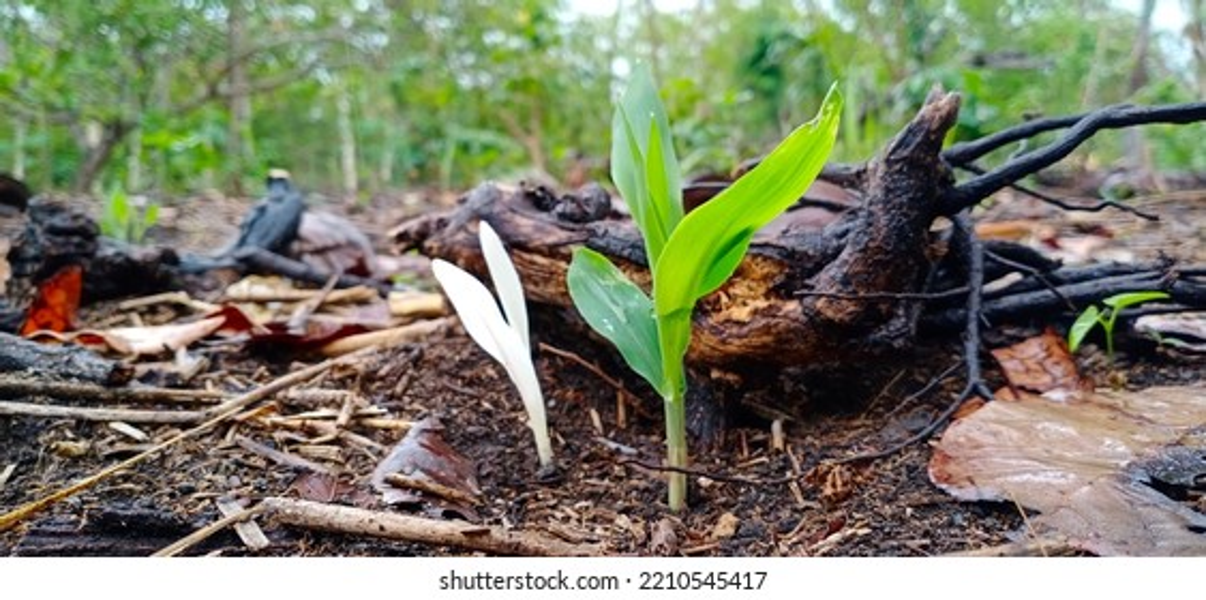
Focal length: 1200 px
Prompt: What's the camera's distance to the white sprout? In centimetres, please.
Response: 53.0 cm

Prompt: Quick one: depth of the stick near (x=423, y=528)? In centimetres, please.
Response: 48.0 cm

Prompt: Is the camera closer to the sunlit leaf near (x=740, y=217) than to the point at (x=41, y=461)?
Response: Yes

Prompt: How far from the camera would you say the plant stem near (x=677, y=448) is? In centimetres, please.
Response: 51.6 cm

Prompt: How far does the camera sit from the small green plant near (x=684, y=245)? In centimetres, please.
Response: 46.2 cm

